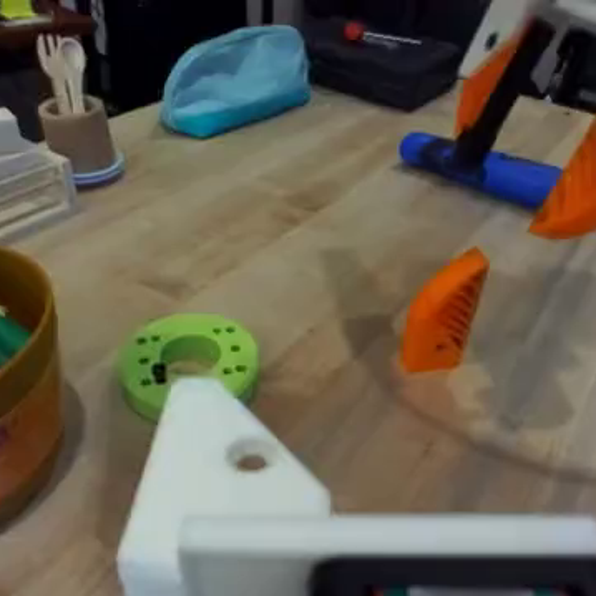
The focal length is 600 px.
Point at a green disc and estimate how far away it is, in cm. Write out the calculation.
Location: (188, 342)
Endpoints: (122, 374), (256, 350)
Size in pixels = √((256 - 122)² + (374 - 350)²) = 136 px
Actual size ≈ 8.3 cm
Distance = focal length · actual size / size in pixels = 600 · 8.3 / 136 = 36.6 cm
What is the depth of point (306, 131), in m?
0.739
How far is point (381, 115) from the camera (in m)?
0.808
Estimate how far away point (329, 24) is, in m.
0.909
